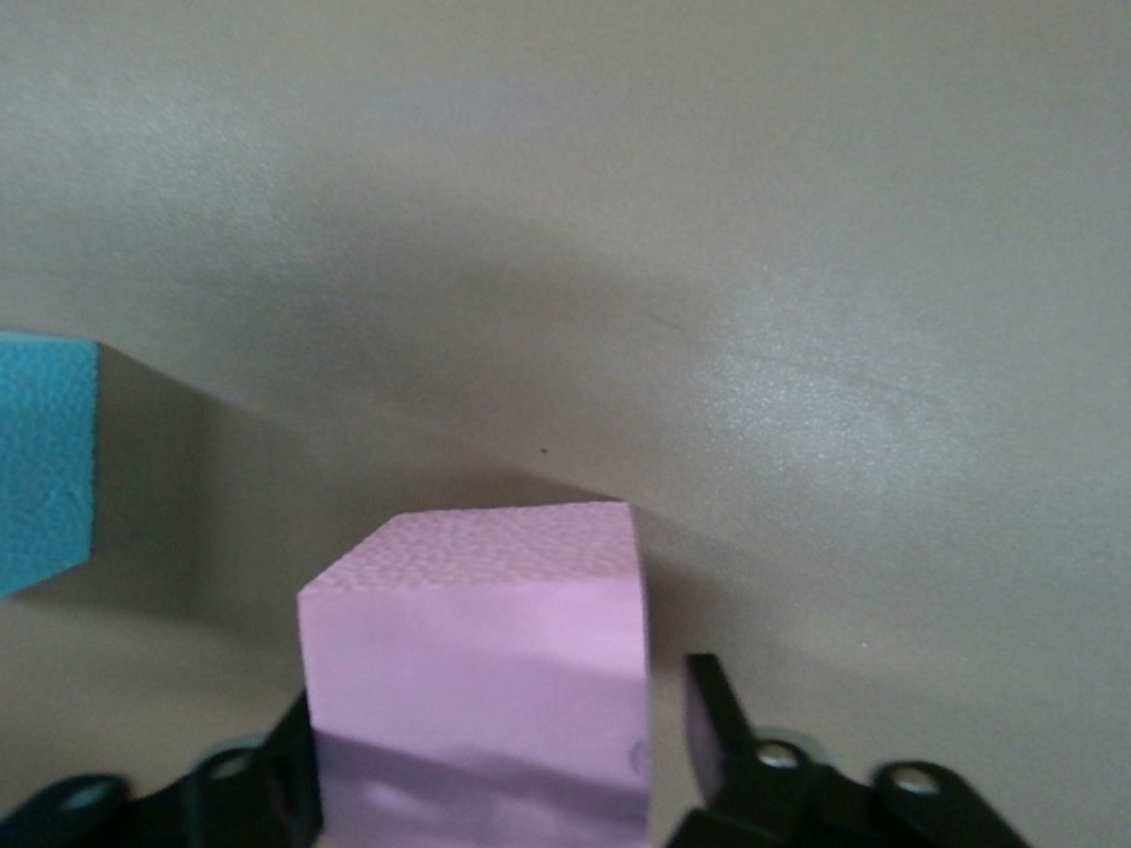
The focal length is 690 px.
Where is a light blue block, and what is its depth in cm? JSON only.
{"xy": [46, 458], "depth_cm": 16.4}
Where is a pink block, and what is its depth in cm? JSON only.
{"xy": [476, 672], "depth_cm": 11.2}
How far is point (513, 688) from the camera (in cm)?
11.2
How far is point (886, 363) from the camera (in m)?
0.17
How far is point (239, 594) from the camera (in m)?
0.18
